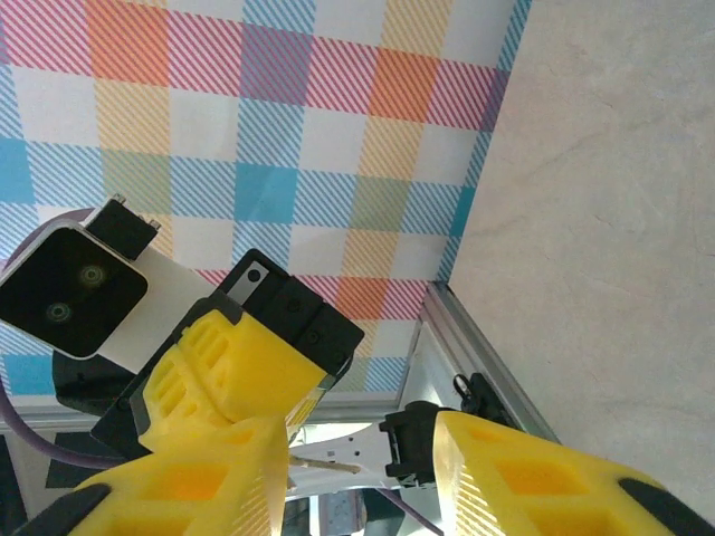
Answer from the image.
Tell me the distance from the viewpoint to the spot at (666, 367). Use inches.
13.1

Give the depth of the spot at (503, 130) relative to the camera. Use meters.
0.566

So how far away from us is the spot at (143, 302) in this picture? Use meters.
0.186

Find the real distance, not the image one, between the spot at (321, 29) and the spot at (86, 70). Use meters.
0.291

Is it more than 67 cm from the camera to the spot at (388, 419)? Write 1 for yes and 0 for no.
0

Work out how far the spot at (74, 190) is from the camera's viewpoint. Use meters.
0.590

